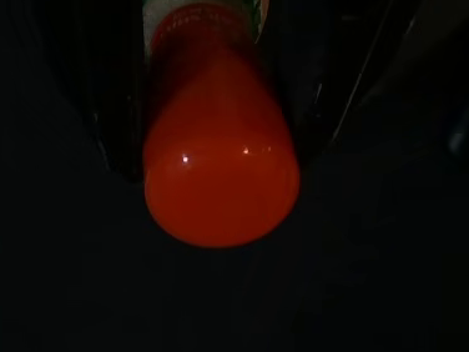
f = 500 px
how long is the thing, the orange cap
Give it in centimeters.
The longest visible dimension of the orange cap is 4.0 cm.
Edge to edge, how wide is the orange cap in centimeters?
A grasp on the orange cap requires a jaw opening of about 2.2 cm.
